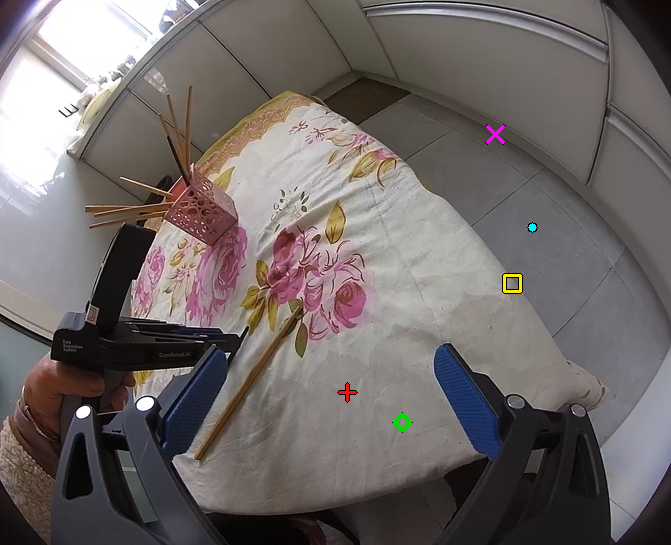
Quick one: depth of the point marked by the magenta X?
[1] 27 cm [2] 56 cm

2

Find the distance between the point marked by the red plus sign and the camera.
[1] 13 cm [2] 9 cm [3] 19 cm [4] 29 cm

3

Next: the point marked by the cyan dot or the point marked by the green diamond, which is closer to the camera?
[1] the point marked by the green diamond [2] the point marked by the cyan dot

1

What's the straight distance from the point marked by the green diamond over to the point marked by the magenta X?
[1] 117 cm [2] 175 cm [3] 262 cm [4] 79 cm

4

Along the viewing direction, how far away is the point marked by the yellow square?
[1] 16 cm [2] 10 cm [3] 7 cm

1

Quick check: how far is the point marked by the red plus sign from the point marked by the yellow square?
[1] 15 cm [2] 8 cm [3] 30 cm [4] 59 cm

1

